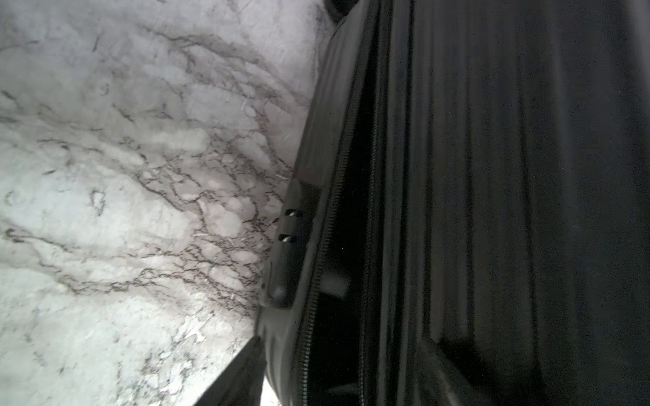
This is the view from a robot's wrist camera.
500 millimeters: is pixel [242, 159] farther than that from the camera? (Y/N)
N
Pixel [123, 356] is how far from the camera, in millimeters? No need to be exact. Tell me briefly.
About 173 millimeters from the camera.
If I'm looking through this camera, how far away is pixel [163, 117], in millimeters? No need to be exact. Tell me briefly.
I'd estimate 199 millimeters.
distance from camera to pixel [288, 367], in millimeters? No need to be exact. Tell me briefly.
About 124 millimeters from the camera.
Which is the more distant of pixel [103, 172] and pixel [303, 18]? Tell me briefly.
It's pixel [303, 18].
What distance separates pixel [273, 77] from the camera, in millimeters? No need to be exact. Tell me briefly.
250 millimeters, roughly.
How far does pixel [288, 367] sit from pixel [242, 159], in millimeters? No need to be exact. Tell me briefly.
About 165 millimeters, straight-line.
